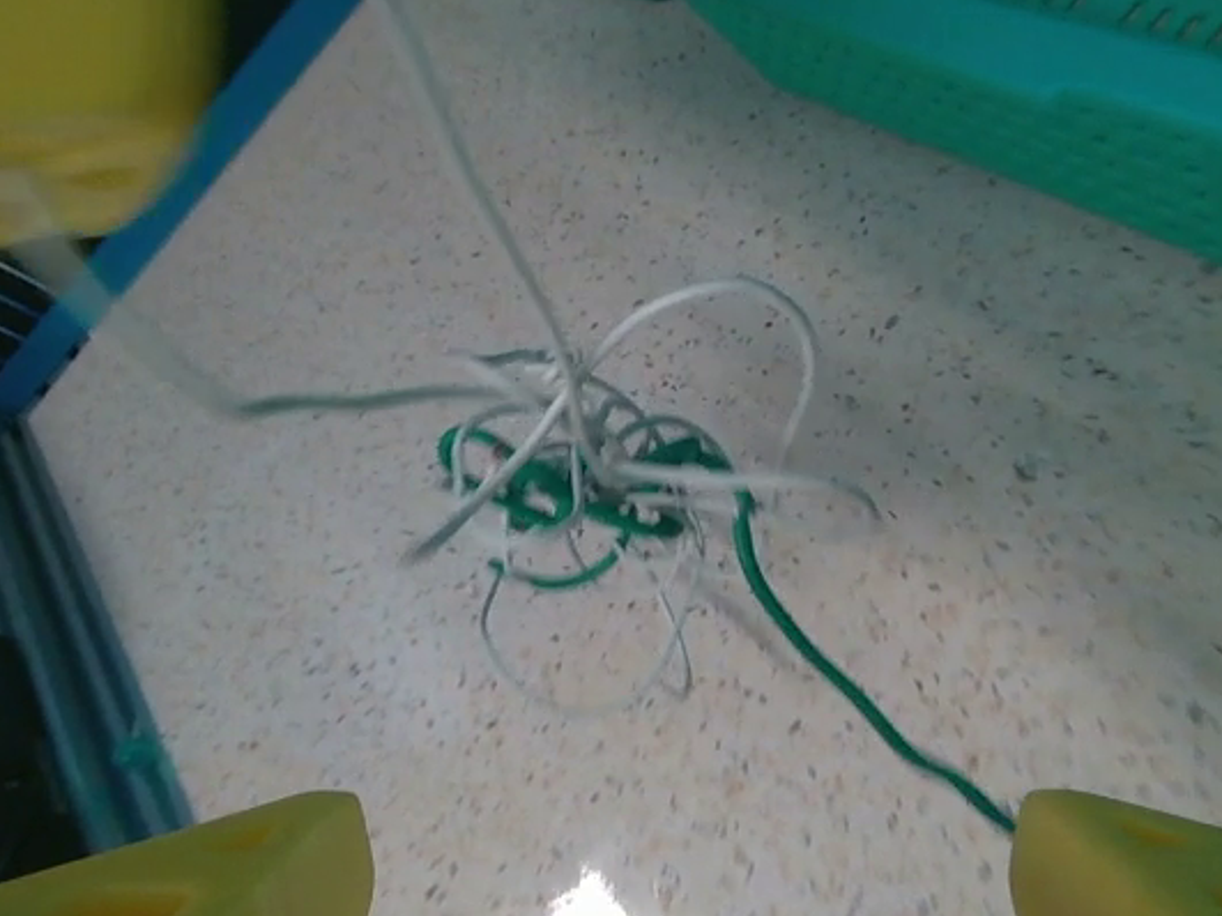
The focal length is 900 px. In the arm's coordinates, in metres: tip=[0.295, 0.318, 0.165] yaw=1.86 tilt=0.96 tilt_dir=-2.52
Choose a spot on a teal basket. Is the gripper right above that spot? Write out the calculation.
Teal basket: pixel (1207, 90)
Going straight down, the gripper lands at: (953, 875)
Error right in the picture ≈ 0.075 m
Error up in the picture ≈ 0.110 m
Picture right, in the arm's axes = (cos(yaw), sin(yaw)) = (cos(1.86), sin(1.86)) = (-0.285, 0.958)
Picture up, in the arm's axes = (-sin(yaw), cos(yaw)) = (-0.958, -0.285)
Move = error right * picture right + error up * picture up = 0.075 * (-0.285, 0.958) + 0.110 * (-0.958, -0.285) = (-0.127, 0.041) m
New position = tip + move = (0.295, 0.318) + (-0.127, 0.041) = (0.168, 0.359) m
Length of the move = sqrt((-0.127)^2 + 0.041^2) = 0.133 m
Lined up (within 0.02 m)? 0.133 >= 0.02, so no
